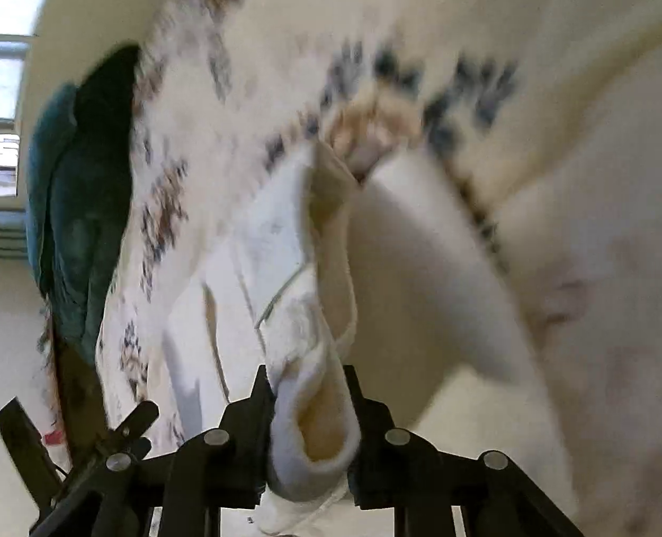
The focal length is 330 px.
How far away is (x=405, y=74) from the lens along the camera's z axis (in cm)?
18.1

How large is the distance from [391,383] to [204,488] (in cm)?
10.7

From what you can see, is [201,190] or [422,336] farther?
[201,190]

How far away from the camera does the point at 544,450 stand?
9.8 centimetres

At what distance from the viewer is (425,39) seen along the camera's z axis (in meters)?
0.171

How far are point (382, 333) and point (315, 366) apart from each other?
6.6 centimetres

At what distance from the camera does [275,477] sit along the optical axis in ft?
0.212

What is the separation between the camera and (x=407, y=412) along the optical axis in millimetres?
136

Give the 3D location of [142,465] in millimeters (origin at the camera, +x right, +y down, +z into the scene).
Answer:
(-43, 45, 56)

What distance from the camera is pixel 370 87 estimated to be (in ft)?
0.656

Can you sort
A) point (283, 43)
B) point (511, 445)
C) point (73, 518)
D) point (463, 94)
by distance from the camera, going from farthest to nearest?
point (283, 43)
point (463, 94)
point (511, 445)
point (73, 518)

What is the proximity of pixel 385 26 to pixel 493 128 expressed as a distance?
12.7 cm

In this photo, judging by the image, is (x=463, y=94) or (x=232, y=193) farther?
(x=232, y=193)

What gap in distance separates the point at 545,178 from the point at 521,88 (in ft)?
0.178

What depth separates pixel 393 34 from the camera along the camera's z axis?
0.188 metres

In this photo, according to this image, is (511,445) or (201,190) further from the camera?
(201,190)

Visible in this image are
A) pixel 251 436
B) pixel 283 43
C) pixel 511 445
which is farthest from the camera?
pixel 283 43

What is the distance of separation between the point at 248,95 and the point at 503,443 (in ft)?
1.180

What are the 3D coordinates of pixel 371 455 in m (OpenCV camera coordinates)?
(0.010, 0.043, 0.066)

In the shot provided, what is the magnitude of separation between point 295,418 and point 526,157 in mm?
147

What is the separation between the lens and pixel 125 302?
0.587 meters

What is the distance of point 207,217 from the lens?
336 mm

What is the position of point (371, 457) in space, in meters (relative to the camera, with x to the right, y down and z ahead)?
(0.010, 0.043, 0.065)
